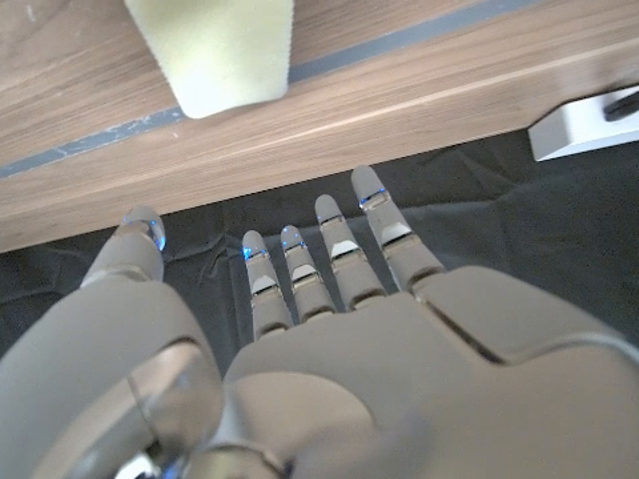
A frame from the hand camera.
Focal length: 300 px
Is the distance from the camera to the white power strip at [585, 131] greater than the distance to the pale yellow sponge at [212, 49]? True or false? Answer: True
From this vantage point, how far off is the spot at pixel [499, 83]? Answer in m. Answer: 0.302 m or so.
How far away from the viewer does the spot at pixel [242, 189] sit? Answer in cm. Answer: 45.1 cm, roughly.
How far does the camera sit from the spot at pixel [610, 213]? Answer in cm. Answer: It's roughly 43.1 cm from the lens.
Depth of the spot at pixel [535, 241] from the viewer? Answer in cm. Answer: The spot at pixel [535, 241] sits about 43.8 cm away.
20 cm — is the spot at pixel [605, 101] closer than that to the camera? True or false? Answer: False
